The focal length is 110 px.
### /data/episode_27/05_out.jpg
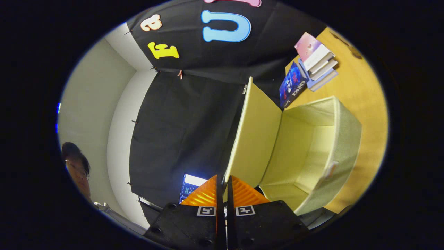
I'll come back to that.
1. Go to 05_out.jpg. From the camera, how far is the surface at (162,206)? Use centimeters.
89.8
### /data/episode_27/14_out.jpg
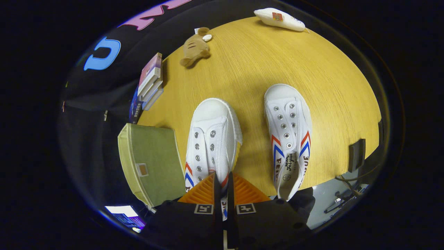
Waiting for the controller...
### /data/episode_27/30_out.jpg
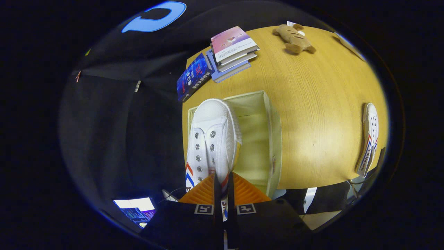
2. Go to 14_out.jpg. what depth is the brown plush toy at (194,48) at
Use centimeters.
29.6
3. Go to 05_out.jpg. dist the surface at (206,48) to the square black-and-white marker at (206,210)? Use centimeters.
105.1
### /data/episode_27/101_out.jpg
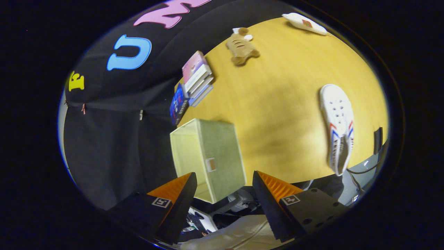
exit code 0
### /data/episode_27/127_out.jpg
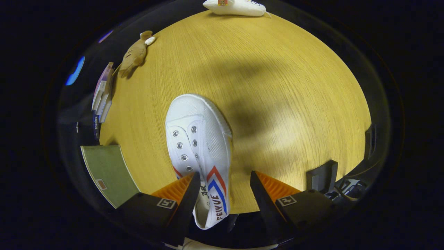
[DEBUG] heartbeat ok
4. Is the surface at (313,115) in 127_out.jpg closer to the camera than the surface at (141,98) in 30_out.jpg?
yes
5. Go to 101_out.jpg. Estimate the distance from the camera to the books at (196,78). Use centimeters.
41.3
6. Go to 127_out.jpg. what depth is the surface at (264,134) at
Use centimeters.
14.6
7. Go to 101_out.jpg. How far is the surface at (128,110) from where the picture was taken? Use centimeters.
83.9
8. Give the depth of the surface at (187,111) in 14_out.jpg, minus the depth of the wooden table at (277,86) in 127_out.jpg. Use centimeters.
21.7
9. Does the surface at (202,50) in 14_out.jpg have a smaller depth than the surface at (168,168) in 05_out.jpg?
yes
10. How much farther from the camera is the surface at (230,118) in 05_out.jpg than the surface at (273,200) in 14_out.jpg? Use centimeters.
99.7
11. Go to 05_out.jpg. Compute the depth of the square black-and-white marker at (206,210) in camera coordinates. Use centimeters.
6.1
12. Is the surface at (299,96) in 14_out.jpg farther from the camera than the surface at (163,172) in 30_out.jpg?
no
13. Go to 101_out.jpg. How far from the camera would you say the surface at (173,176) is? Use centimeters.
92.5
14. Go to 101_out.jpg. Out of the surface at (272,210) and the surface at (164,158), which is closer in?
surface at (272,210)
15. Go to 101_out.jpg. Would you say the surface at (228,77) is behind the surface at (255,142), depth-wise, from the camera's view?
yes
